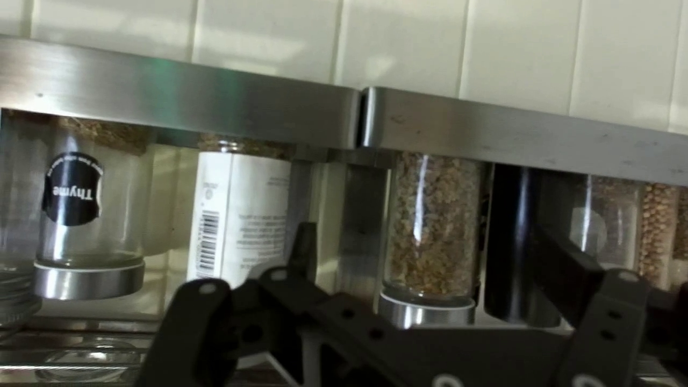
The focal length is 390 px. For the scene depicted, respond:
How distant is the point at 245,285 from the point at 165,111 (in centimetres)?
7.1

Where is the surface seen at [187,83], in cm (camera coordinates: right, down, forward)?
(-5.8, -4.1, 14.4)

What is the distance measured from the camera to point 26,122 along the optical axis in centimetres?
17.3

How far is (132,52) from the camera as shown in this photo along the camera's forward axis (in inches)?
8.62

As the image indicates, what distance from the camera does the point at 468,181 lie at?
0.17 meters

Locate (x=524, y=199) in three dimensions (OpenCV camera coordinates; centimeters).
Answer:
(9.2, 0.3, 20.5)

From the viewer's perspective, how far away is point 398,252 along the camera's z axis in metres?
0.18

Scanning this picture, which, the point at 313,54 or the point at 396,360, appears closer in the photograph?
the point at 396,360

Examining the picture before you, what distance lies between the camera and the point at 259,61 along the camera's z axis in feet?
0.76

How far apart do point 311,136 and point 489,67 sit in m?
0.16

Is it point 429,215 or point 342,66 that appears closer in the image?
point 429,215

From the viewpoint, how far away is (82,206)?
0.550 ft

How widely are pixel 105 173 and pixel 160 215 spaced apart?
0.185 feet

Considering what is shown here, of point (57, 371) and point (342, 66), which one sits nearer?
point (57, 371)

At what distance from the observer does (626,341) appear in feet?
0.27

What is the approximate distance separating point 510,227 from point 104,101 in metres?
0.19

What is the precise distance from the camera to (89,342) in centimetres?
20.6

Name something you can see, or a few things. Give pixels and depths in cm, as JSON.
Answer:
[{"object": "spice bottle", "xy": [430, 225], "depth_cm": 16.9}, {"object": "white-labelled bottle", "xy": [236, 208], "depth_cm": 16.0}, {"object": "metal shelf rail", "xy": [516, 135], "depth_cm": 17.0}, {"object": "black bottle", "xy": [513, 242], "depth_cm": 20.7}]
